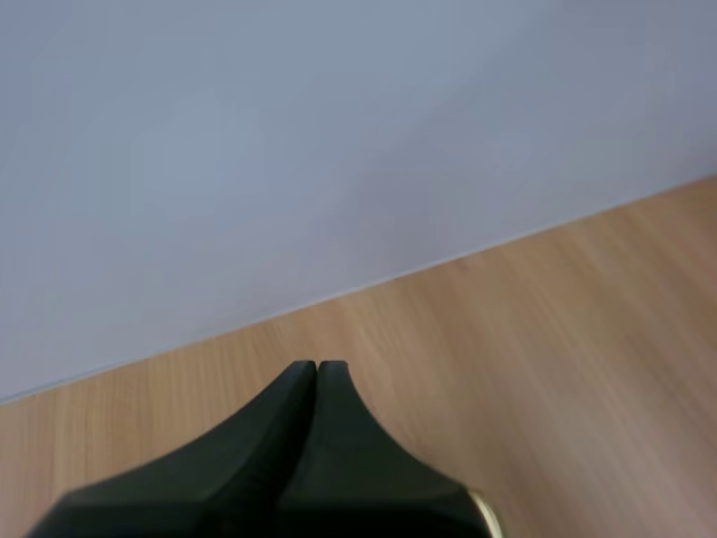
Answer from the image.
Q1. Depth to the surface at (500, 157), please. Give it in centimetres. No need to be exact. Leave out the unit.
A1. 35

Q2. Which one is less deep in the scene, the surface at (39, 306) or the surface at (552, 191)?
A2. surface at (39, 306)

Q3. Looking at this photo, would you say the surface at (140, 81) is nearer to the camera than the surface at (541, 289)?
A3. Yes

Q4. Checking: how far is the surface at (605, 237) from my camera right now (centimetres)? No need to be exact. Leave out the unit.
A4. 43

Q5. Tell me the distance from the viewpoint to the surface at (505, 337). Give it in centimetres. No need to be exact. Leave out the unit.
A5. 38

